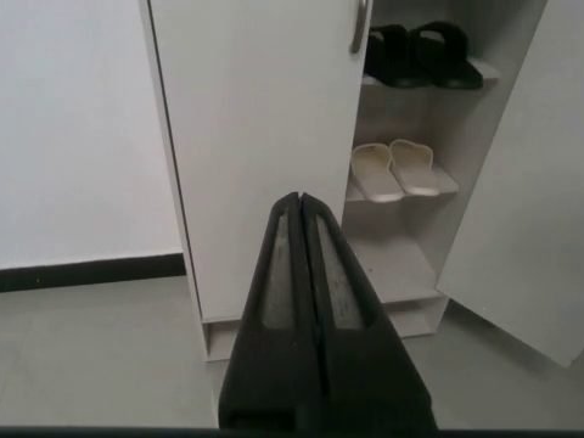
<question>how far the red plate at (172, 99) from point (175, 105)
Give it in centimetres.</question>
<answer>red plate not visible</answer>
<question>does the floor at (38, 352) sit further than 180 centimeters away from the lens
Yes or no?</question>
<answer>no</answer>
